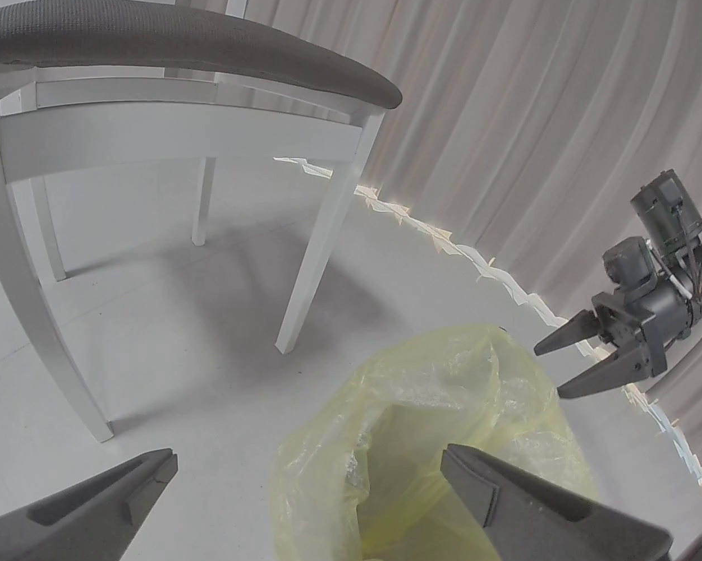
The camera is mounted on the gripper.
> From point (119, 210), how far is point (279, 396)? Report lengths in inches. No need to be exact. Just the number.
27
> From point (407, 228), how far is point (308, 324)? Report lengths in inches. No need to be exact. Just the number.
33
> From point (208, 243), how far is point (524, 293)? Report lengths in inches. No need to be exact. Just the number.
50
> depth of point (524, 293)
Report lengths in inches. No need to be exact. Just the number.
48
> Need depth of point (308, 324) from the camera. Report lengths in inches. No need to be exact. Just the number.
24
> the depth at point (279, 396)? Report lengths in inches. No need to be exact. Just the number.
17
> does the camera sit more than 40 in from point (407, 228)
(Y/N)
Y
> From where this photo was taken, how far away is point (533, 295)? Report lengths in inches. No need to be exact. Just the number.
48
